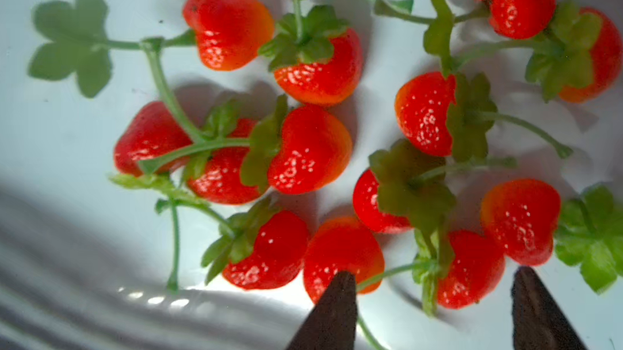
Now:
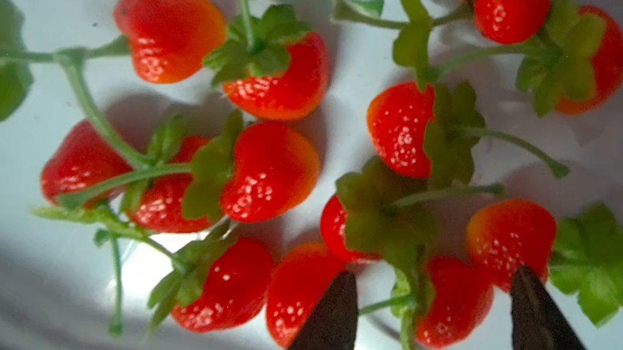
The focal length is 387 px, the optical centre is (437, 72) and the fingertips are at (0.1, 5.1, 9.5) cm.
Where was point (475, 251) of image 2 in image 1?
[489, 222]
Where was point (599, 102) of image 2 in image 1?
[598, 90]
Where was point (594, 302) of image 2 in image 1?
[595, 271]
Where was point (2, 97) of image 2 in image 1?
[94, 78]
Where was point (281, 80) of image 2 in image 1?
[325, 67]
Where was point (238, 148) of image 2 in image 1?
[284, 127]
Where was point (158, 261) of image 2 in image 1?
[209, 228]
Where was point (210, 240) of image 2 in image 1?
[256, 210]
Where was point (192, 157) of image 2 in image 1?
[249, 132]
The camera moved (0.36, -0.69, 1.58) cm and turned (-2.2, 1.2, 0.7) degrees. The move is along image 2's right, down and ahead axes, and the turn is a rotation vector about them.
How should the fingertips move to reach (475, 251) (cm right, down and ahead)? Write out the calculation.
Same point in image 1: (489, 222)
Lens distortion: small
Without the rotation = (489, 222) rotated by (2.2, -1.2, -0.7) degrees = (482, 204)
Shift in y = 204 - 251 = -47 px
Pixels from centre = 204 - 72 = 132 px
Depth = (focal length * move down - pixels from centre * move ahead) / shift = (387 * (-0.69) - 132 * 1.58) / (-47) = (-267.03 - 208.56) / (-47) = -475.59 / (-47) = 10.1 cm
Right of the camera ~ 1.0 cm
Down from the camera ~ 4.4 cm
From the fingertips = (right, down, depth) - fingertips = (1.0, 4.4, 10.1) - (0.1, 5.1, 9.5) = (0.9, -0.7, 0.6) cm
Between the fingers? maybe
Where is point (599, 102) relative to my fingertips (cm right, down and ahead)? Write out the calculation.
Same point in image 1: (598, 90)
Lens distortion: small
Without the rotation = (598, 90) rotated by (2.2, -1.2, -0.7) degrees = (589, 73)
Shift in y = 73 - 102 = -29 px
Pixels from centre = 73 - 72 = 1 px
Depth = (focal length * move down - pixels from centre * move ahead) / shift = (387 * (-0.69) - 1 * 1.58) / (-29) = (-267.03 - 1.58) / (-29) = -268.61 / (-29) = 9.3 cm
Right of the camera = (x - centre x) * depth / focal length = (599 - 437) * 9.3 / 387 = 3.9 cm
Down from the camera = (y - centre y) * depth / focal length = (102 - 72) * 9.3 / 387 = 0.7 cm
From the fingertips = (right, down, depth) - fingertips = (3.9, 0.7, 9.3) - (0.1, 5.1, 9.5) = (3.8, -4.4, -0.2) cm
Between the fingers? no
